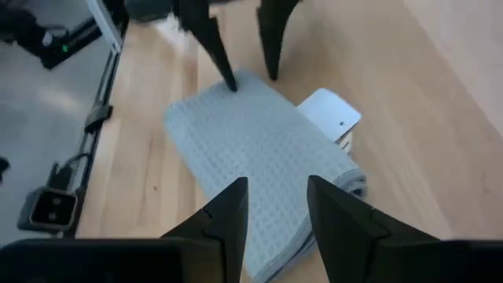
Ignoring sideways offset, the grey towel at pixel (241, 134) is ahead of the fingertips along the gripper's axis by 121 millimeters.
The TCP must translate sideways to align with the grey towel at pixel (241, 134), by 20 millimeters to the left.
